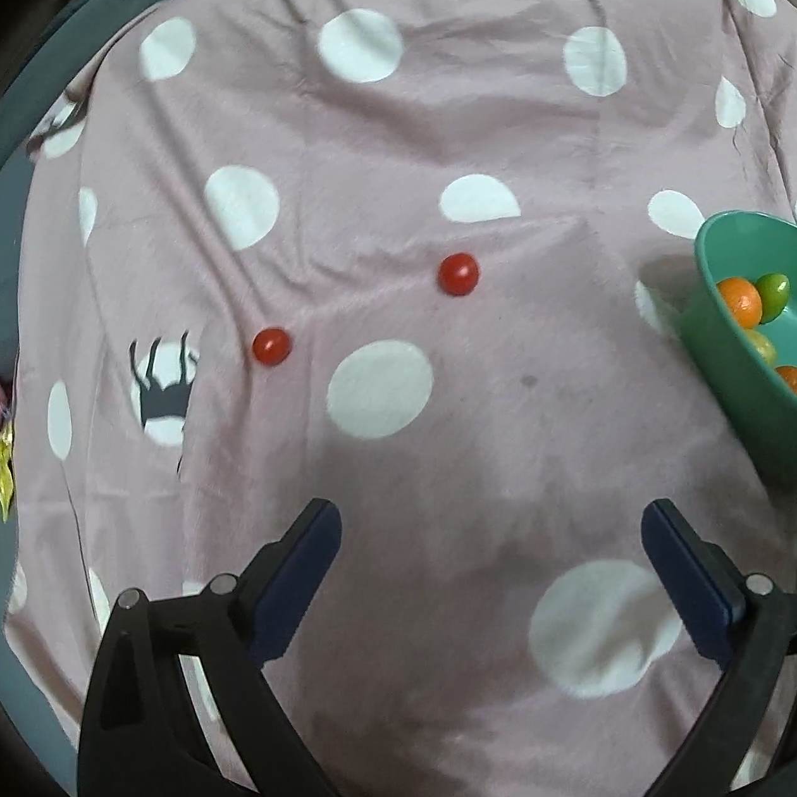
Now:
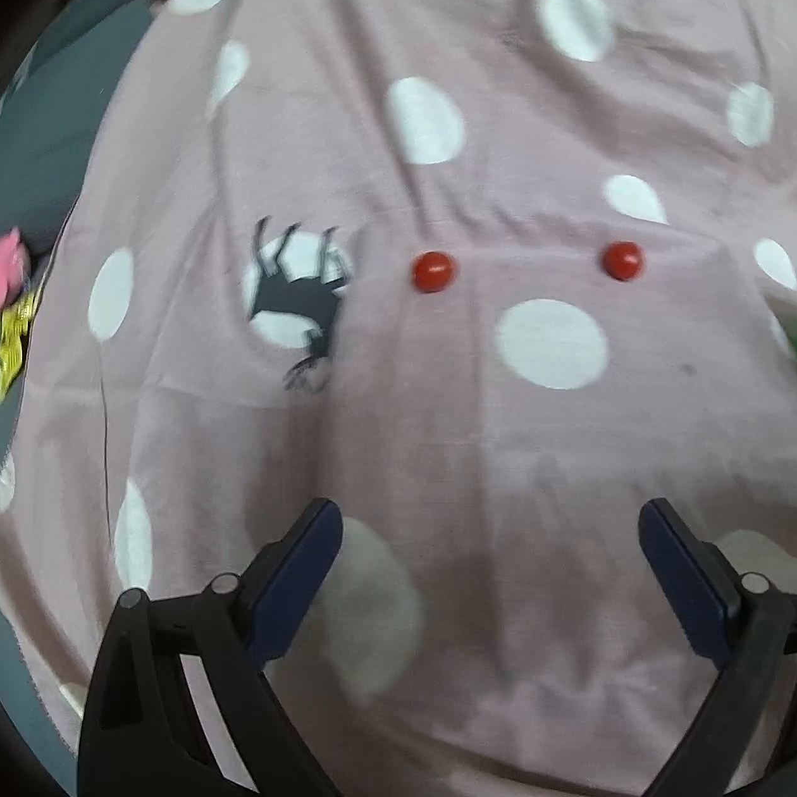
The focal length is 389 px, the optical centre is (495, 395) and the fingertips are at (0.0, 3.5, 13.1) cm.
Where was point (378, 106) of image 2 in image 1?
[203, 205]
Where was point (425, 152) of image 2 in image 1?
[243, 236]
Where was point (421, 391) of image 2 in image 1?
[264, 463]
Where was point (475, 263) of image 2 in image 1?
[312, 324]
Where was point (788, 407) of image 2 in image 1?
[658, 398]
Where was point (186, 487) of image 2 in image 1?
[126, 569]
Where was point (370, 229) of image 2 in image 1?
[209, 326]
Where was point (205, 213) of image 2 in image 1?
[101, 343]
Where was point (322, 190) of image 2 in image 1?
[171, 302]
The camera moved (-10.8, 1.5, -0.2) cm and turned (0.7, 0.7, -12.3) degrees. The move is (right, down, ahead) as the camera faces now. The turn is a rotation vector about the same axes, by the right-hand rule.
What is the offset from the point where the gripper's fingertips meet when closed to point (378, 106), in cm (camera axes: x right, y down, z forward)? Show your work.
Match in image 1: (203, 205)
Lens distortion: too large to triangulate
Depth by eye ≈ 20.1 cm
Right of the camera ≈ -7.9 cm
Down from the camera ≈ -19.6 cm
Offset = (right, down, depth) − fingertips = (-7.9, -19.6, 20.1) − (0.0, 3.5, 13.1) = (-7.9, -23.1, 7.0) cm
Between the fingers? no
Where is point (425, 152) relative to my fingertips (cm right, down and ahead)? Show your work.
Match in image 1: (243, 236)
Lens distortion: too large to triangulate
Depth by eye ≈ 22.2 cm
Right of the camera ≈ -4.7 cm
Down from the camera ≈ -16.4 cm
Offset = (right, down, depth) − fingertips = (-4.7, -16.4, 22.2) − (0.0, 3.5, 13.1) = (-4.7, -19.9, 9.1) cm
Between the fingers? no
